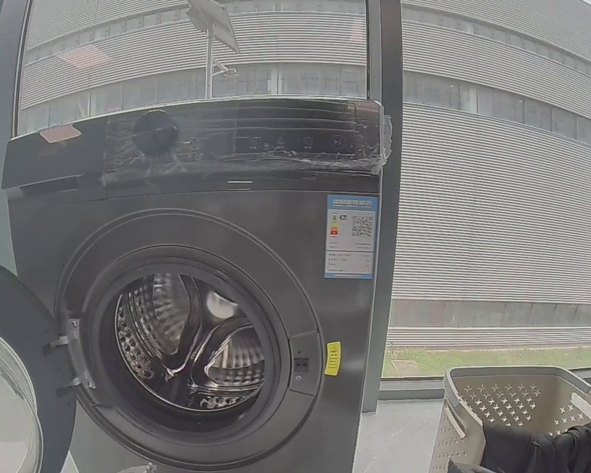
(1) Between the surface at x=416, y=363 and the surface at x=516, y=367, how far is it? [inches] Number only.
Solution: 20.7
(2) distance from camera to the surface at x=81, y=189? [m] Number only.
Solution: 0.403
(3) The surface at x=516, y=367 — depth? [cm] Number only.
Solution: 62.4
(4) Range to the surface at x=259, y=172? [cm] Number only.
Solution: 39.8
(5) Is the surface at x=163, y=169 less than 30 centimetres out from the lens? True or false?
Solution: False
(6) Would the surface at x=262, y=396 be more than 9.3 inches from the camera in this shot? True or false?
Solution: True
